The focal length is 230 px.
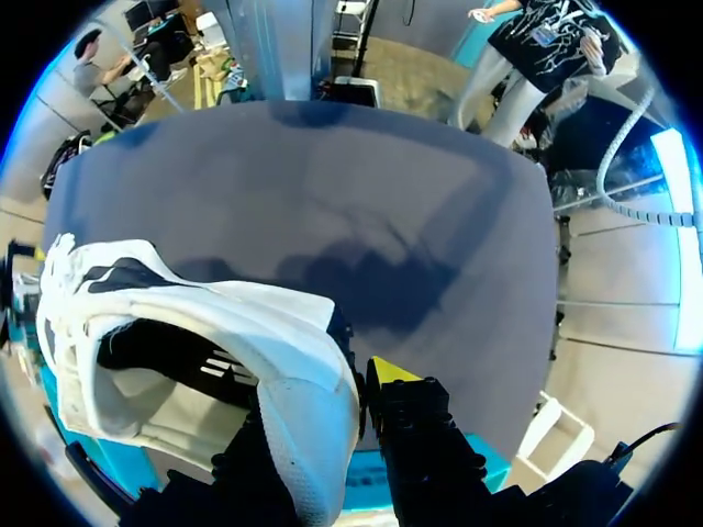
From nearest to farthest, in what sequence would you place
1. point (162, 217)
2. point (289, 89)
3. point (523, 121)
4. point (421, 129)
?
point (162, 217)
point (421, 129)
point (289, 89)
point (523, 121)

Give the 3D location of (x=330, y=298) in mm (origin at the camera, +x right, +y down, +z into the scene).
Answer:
(-28, 43, 338)

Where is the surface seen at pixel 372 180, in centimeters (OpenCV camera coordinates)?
(3.8, -14.4, 35.8)

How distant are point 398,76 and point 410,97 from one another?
24.1cm

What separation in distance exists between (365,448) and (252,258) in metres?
0.38

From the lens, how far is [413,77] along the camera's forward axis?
1.27m

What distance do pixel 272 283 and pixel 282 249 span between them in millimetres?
53

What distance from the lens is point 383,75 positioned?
1.23 meters

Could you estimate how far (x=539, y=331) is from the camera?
0.39 metres

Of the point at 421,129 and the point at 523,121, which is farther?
the point at 523,121

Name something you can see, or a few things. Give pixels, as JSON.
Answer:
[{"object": "sneaker", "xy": [198, 328]}]

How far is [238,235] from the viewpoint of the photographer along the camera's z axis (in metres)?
0.33

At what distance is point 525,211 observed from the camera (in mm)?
402

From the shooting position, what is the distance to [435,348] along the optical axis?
354mm

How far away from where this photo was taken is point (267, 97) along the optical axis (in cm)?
61.1

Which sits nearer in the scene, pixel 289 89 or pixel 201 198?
pixel 201 198

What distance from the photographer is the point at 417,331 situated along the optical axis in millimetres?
352

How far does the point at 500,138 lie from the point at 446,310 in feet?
3.83
